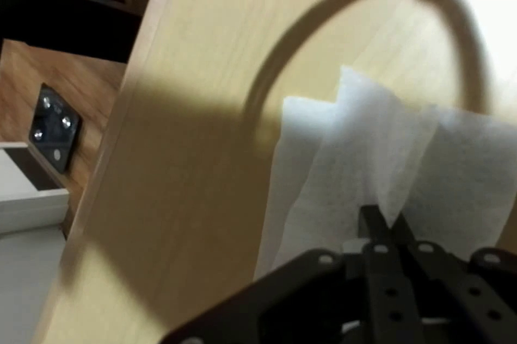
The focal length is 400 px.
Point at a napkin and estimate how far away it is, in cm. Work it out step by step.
Pixel: (352, 163)
Edges: (272, 167), (510, 210)
Size in the image = √((510 - 272)² + (210 - 167)²) = 242 px
Real size ≈ 10.8 cm
Distance = focal length × real size / size in the image = 400 × 10.8 / 242 = 17.9 cm
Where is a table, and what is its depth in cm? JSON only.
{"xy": [200, 211], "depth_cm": 23.8}
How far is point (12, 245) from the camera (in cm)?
153.6
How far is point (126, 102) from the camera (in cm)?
26.3
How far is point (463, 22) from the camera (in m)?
0.16
